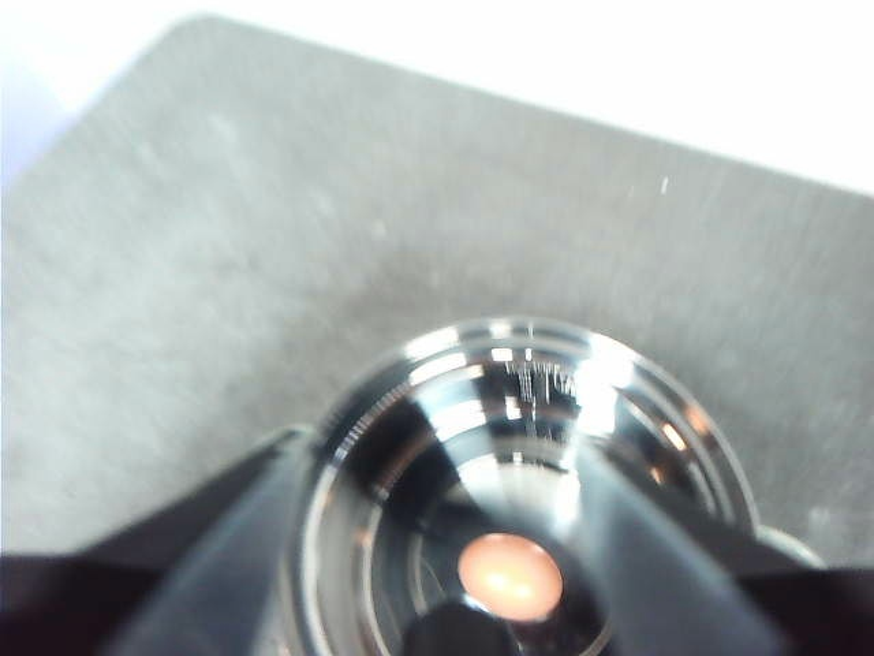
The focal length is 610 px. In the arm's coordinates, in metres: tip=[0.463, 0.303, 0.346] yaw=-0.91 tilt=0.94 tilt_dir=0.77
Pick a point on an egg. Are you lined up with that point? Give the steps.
Egg: at (508, 576)
Spot straight below the gripper: (508, 621)
Offset right in the picture: about 0.002 m
Offset up in the picture: about 0.025 m
Picture right, in the arm's axes = (cos(yaw), sin(yaw)) = (cos(-0.91), sin(-0.91)) = (0.614, -0.790)
Picture up, in the arm's axes = (-sin(yaw), cos(yaw)) = (0.790, 0.614)
Move = offset right * picture right + offset up * picture up = 0.002 * (0.614, -0.790) + 0.025 * (0.790, 0.614) = (0.021, 0.014) m
New position = tip + move = (0.463, 0.303) + (0.021, 0.014) = (0.484, 0.317) m
Length of the move = sqrt(0.021^2 + 0.014^2) = 0.025 m
Lined up (within 0.02 m)? 0.025 >= 0.02, so no
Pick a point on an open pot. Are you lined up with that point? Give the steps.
Open pot: at (533, 466)
Spot straight below the gripper: (508, 621)
Offset right in the picture: about 0.021 m
Offset up in the picture: about 0.096 m
Picture right, in the arm's axes = (cos(yaw), sin(yaw)) = (cos(-0.91), sin(-0.91)) = (0.614, -0.790)
Picture up, in the arm's axes = (-sin(yaw), cos(yaw)) = (0.790, 0.614)
Move = offset right * picture right + offset up * picture up = 0.021 * (0.614, -0.790) + 0.096 * (0.790, 0.614) = (0.089, 0.042) m
New position = tip + move = (0.463, 0.303) + (0.089, 0.042) = (0.552, 0.345) m
Length of the move = sqrt(0.089^2 + 0.042^2) = 0.098 m
Lined up (within 0.02 m)? 0.098 >= 0.02, so no
